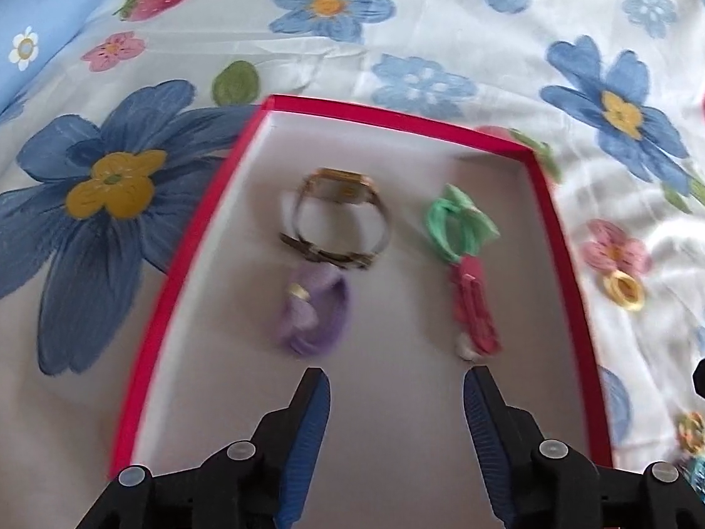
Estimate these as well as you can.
If the pink hair clip at (475, 311) were turned to face the purple clip at (315, 317), would it be facing to the right or left in the photo?
left
If the pink hair clip at (475, 311) must end up exactly halfway across the photo, which way does it travel, left or right?
left
